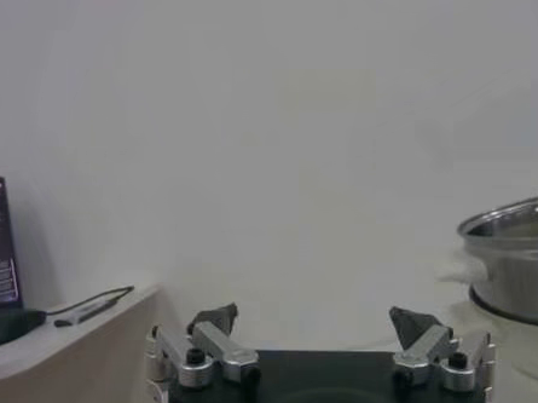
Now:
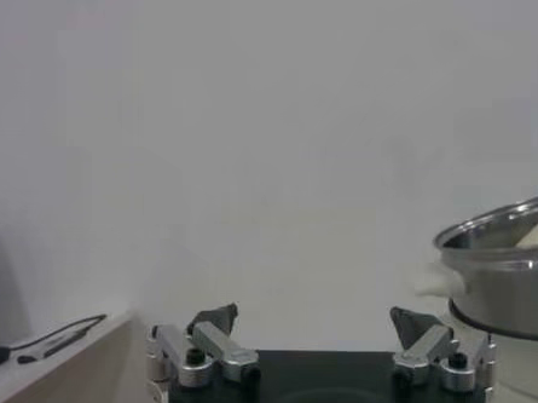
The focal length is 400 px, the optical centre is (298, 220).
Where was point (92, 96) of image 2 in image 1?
[125, 74]
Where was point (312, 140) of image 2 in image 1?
[339, 125]
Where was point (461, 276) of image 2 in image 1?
[483, 263]
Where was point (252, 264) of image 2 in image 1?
[274, 244]
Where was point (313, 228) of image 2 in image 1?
[336, 211]
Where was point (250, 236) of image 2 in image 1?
[274, 217]
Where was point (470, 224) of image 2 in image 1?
[495, 214]
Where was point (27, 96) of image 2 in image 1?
[63, 73]
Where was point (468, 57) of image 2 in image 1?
[502, 45]
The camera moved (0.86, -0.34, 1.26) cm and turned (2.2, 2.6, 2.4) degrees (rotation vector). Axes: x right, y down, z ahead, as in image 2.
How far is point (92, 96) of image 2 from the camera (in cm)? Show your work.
In image 1: (125, 74)
Lens distortion: small
Without the rotation = (125, 74) rotated by (-2.2, -2.6, -2.4) degrees = (100, 96)
Parallax in x = 100 - 92 = 8 px, too small to triangulate
Estimated depth ≈ 71.3 cm
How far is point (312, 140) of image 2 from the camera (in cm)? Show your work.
In image 1: (339, 125)
Lens distortion: small
Without the rotation = (339, 125) rotated by (-2.2, -2.6, -2.4) degrees = (317, 140)
Parallax in x = 317 - 312 = 5 px, too small to triangulate
Estimated depth ≈ 68.2 cm
